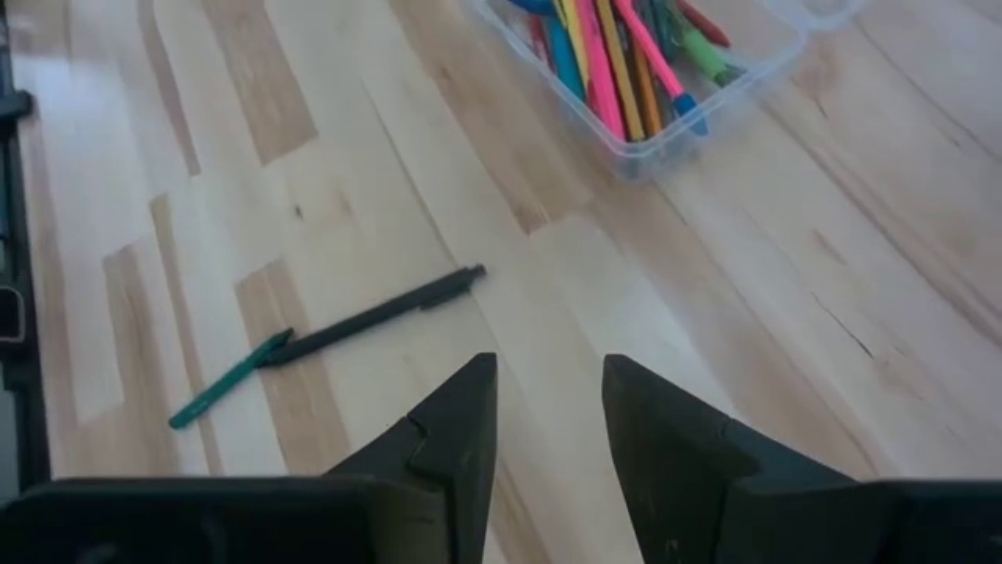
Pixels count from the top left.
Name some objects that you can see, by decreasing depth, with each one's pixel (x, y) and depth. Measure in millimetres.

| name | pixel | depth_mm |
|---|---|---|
| red pen | [534, 22] | 338 |
| red pen | [705, 25] | 314 |
| blue pen | [565, 66] | 313 |
| clear plastic container | [767, 36] | 312 |
| green pen | [245, 368] | 300 |
| green pen | [691, 39] | 297 |
| black pen | [456, 284] | 292 |
| yellow pencil | [622, 77] | 291 |
| yellow pencil | [648, 101] | 290 |
| pink marker | [601, 86] | 288 |
| pink marker | [661, 68] | 284 |

